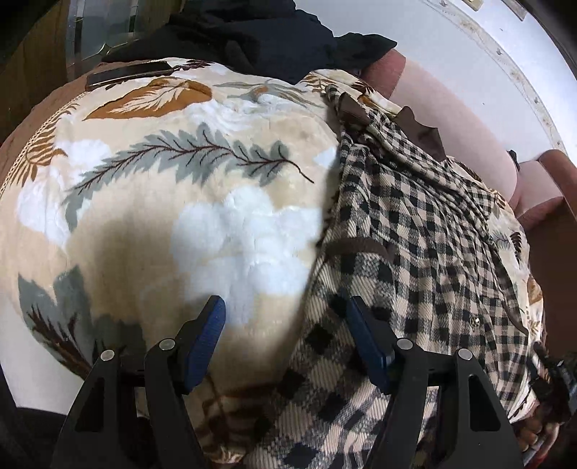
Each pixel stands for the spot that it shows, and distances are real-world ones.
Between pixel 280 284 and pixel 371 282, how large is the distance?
2.16 inches

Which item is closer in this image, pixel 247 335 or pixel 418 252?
pixel 247 335

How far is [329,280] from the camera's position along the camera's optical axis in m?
0.13

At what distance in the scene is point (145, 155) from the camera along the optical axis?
0.490 feet

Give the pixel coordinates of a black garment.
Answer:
(260, 32)

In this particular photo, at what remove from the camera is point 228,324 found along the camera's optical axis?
0.381 ft

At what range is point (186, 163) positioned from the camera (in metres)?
0.16

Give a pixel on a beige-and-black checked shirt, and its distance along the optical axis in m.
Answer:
(426,252), 0.197 m

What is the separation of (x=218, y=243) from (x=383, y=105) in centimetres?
57.5

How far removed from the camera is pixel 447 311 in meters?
0.16

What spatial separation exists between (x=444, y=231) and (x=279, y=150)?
224 millimetres

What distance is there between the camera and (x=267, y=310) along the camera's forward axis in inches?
4.83

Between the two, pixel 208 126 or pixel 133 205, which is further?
pixel 208 126

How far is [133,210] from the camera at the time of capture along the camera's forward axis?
0.12 metres

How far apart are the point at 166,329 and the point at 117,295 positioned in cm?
3.7

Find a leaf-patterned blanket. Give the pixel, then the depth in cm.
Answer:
[188,201], 14.5 cm

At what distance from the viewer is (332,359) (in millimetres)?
100

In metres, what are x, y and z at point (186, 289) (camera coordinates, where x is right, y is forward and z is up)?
(-0.057, 0.117, -0.028)

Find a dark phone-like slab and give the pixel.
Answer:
(126, 73)

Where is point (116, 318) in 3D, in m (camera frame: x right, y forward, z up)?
(-0.098, 0.095, -0.045)

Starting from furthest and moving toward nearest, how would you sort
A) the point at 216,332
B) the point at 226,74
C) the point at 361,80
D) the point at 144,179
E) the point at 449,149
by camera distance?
the point at 449,149, the point at 361,80, the point at 226,74, the point at 144,179, the point at 216,332
